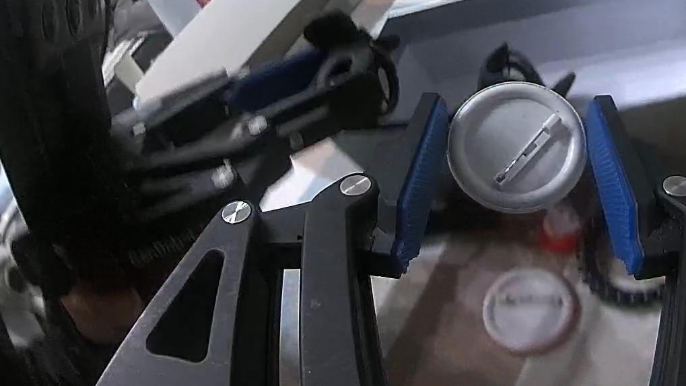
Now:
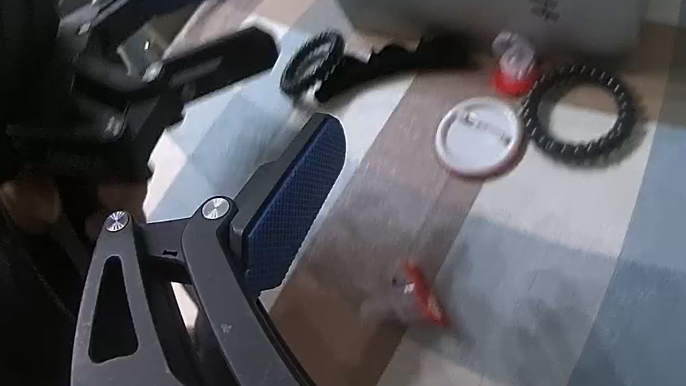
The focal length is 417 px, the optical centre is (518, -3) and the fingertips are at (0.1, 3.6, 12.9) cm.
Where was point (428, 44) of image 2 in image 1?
[454, 212]
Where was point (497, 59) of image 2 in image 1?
[540, 214]
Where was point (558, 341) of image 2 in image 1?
out of view
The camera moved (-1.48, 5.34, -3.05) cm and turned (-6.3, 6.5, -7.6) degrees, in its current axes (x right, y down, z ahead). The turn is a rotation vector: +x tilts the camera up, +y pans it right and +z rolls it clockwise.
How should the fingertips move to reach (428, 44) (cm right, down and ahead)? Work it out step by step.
Match in image 1: (454, 212)
Lens distortion: too large to triangulate
Depth ≈ 22.4 cm
Right of the camera = (x - centre x) * depth / focal length = (428 - 518) * 22.4 / 417 = -4.8 cm
Down from the camera = (y - centre y) * depth / focal length = (44 - (-3)) * 22.4 / 417 = 2.5 cm
From the fingertips = (right, down, depth) - fingertips = (-4.8, 2.5, 22.4) - (0.1, 3.6, 12.9) = (-4.9, -1.1, 9.5) cm
Would closing now pinch that exact spot? no
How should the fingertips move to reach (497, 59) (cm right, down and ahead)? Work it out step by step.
Match in image 1: (540, 214)
Lens distortion: too large to triangulate
Depth ≈ 22.0 cm
Right of the camera = (x - centre x) * depth / focal length = (497 - 518) * 22.0 / 417 = -1.1 cm
Down from the camera = (y - centre y) * depth / focal length = (59 - (-3)) * 22.0 / 417 = 3.3 cm
From the fingertips = (right, down, depth) - fingertips = (-1.1, 3.3, 22.0) - (0.1, 3.6, 12.9) = (-1.2, -0.3, 9.1) cm
Would closing now pinch that exact spot? no
